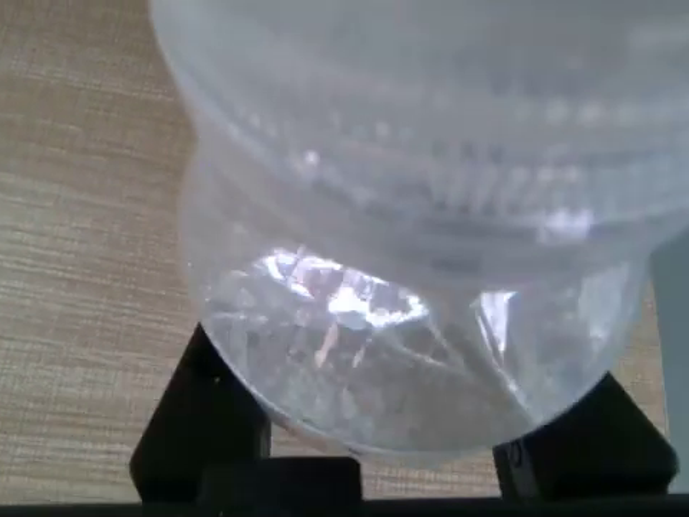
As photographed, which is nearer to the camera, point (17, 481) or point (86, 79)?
point (17, 481)

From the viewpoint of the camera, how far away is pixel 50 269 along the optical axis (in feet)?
0.649

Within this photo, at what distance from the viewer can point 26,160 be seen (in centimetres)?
21.0

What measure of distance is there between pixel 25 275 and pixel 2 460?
7.4 cm

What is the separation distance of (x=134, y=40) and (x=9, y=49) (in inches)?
2.34

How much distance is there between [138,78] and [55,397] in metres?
0.158

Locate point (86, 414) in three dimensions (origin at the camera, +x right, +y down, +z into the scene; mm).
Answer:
(-105, 63, 185)

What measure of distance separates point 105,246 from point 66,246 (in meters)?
0.016

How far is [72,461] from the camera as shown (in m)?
0.179

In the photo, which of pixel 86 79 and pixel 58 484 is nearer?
pixel 58 484

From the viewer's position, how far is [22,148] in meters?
0.211

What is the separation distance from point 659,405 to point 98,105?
1.017 feet

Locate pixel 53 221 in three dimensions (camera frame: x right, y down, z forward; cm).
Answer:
(-13.1, -1.7, 20.4)

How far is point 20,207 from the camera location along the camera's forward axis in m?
0.203

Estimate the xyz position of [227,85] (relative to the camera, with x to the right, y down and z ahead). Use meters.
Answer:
(-0.058, -0.086, 0.230)

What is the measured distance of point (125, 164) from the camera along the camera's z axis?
0.722 ft

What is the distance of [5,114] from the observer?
0.699 feet

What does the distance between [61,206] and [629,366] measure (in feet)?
0.912

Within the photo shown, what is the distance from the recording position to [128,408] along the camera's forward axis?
0.619ft

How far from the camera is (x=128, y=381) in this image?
0.630ft
